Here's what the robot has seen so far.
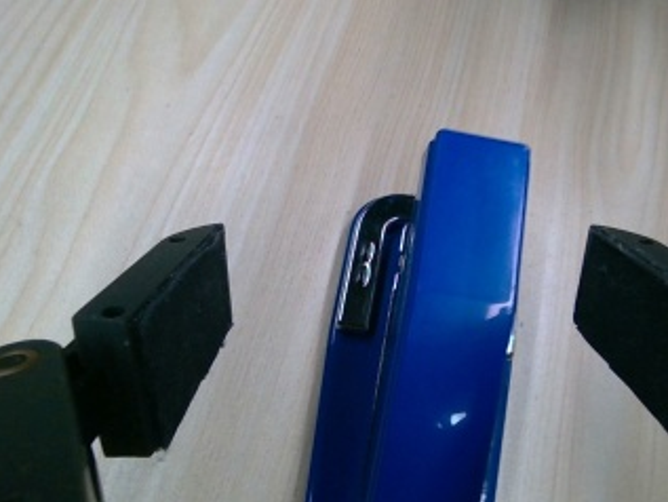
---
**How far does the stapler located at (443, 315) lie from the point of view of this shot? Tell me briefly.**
About 0.095 m from the camera.

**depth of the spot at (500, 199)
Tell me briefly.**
It's roughly 0.102 m from the lens.

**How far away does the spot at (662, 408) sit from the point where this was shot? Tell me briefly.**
It's roughly 0.074 m from the lens.

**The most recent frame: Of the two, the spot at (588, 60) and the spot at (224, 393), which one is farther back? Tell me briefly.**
Looks like the spot at (588, 60).

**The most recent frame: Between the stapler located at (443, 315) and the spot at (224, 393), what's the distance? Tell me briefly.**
The distance is about 0.080 m.

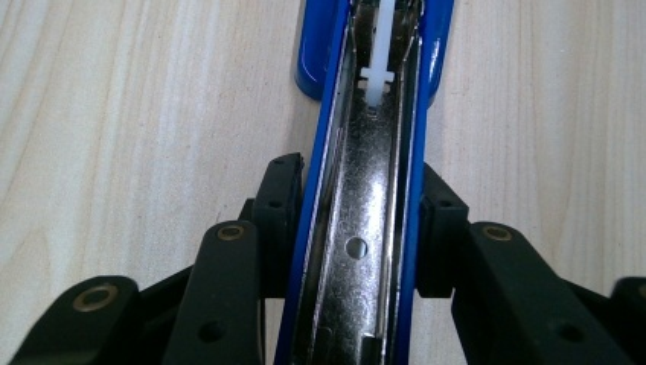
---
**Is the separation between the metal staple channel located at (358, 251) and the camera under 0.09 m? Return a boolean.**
True

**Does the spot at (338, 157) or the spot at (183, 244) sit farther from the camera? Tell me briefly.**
the spot at (183, 244)

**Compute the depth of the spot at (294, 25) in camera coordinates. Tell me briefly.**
About 0.124 m.

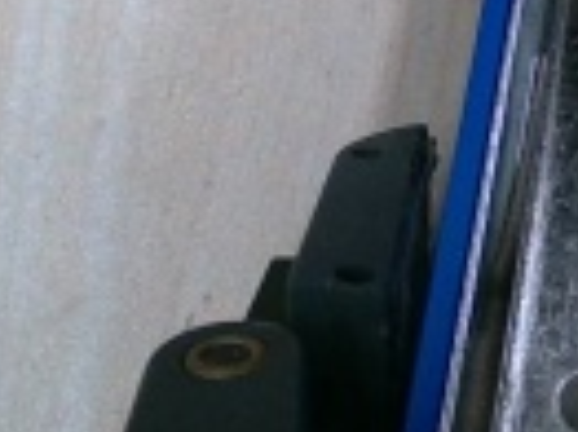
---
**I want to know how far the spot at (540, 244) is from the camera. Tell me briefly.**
Depth: 0.069 m.

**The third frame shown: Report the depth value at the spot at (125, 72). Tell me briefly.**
Approximately 0.123 m.

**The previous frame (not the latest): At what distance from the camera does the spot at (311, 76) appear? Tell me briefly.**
The camera is 0.102 m from the spot at (311, 76).

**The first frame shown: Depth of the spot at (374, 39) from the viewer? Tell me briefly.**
It's roughly 0.191 m from the lens.

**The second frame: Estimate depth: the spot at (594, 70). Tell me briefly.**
Somewhere near 0.122 m.

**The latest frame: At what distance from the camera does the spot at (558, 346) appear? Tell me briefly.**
About 0.067 m.

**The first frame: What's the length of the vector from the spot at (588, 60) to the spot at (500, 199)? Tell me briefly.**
0.131 m

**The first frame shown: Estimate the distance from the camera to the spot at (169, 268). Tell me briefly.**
Depth: 0.079 m.

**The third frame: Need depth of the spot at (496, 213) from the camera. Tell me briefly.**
The camera is 0.071 m from the spot at (496, 213).

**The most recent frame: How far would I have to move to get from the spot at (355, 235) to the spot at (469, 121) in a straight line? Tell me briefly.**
Somewhere around 0.014 m.

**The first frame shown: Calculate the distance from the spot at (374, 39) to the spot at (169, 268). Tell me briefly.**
Just about 0.151 m.

